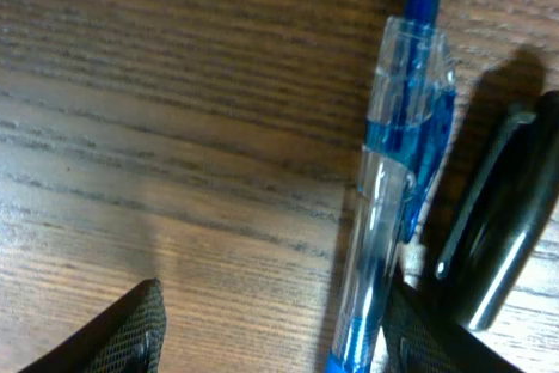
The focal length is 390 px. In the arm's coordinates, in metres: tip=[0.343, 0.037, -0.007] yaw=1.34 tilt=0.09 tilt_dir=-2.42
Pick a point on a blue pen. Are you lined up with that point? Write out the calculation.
Blue pen: pixel (410, 116)
Spot straight below the gripper: (275, 289)
Offset right in the picture: about 0.026 m
Offset up in the picture: about 0.047 m
Picture right, in the arm's axes = (cos(yaw), sin(yaw)) = (cos(1.34), sin(1.34)) = (0.229, 0.973)
Picture up, in the arm's axes = (-sin(yaw), cos(yaw)) = (-0.973, 0.229)
Move = offset right * picture right + offset up * picture up = 0.026 * (0.229, 0.973) + 0.047 * (-0.973, 0.229) = (-0.040, 0.036) m
Goal = tip + move = (0.343, 0.037) + (-0.040, 0.036) = (0.303, 0.073) m
Distance to move = sqrt((-0.040)^2 + 0.036^2) = 0.054 m
Lined up (within 0.02 m)? 0.054 >= 0.02, so no
